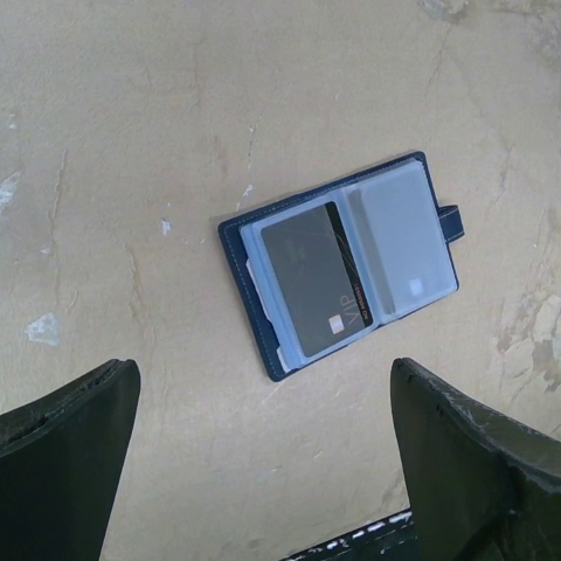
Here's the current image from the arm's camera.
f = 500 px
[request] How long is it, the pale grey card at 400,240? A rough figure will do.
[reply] 9 cm
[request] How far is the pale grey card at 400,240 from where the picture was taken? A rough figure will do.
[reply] 33 cm
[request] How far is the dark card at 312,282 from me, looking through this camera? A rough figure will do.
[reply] 31 cm
